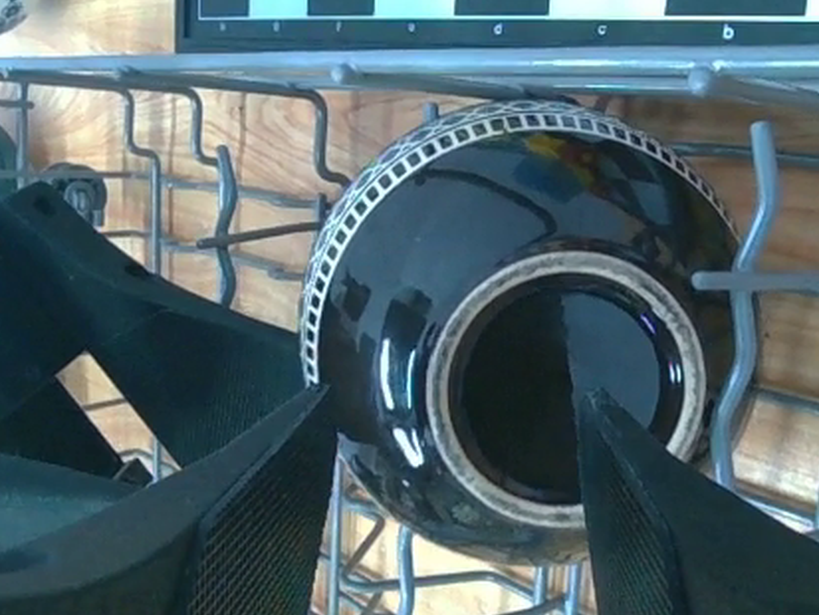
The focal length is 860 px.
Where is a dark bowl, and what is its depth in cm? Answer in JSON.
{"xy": [518, 239], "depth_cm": 16.0}
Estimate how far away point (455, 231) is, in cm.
16.5
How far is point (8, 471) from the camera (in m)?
0.170
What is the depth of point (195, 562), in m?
0.079
